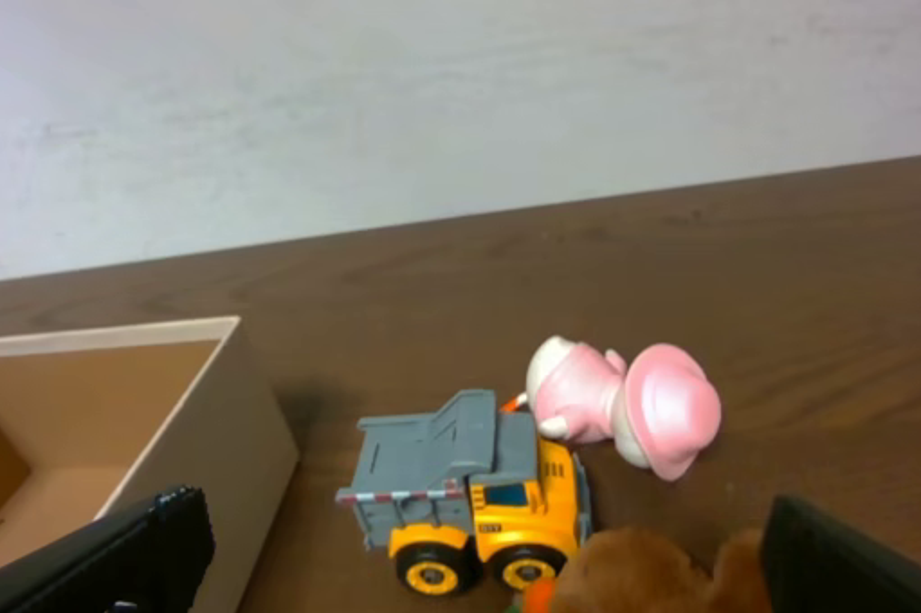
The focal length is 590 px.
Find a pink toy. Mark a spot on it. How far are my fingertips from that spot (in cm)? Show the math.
Where the fingertips would meet: at (476, 537), depth ≈ 9.5 cm
Pink toy: at (646, 404), depth ≈ 27.4 cm
Ahead = object depth − fingertip depth = 27.4 − 9.5 = 17.9 cm
Right of the fingertips ≈ 7.9 cm
Down from the fingertips ≈ 0.4 cm
Straight-line distance = √(ahead² + right² + down²) = √(17.9² + 7.9² + 0.4²) = 19.6 cm
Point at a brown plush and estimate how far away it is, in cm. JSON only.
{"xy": [637, 601], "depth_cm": 17.8}
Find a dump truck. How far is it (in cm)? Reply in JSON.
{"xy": [469, 494], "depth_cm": 23.3}
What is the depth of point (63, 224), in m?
0.621
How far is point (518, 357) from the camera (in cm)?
39.9
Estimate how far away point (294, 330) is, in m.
0.470
